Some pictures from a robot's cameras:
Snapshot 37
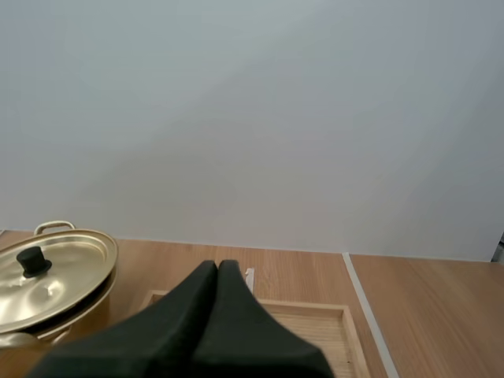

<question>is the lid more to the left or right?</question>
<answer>Left</answer>
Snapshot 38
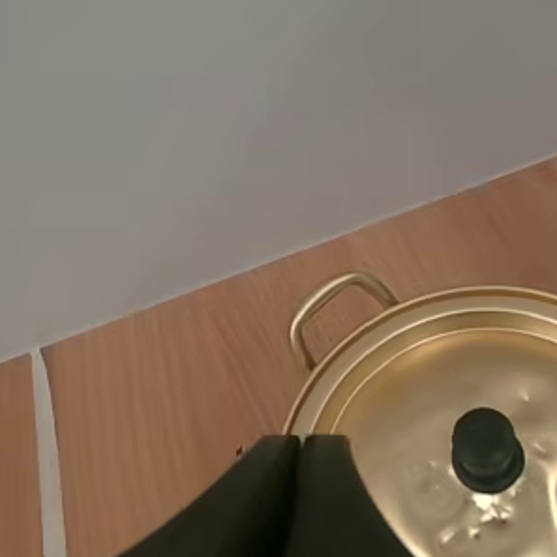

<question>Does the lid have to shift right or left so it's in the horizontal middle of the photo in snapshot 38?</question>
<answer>Left</answer>
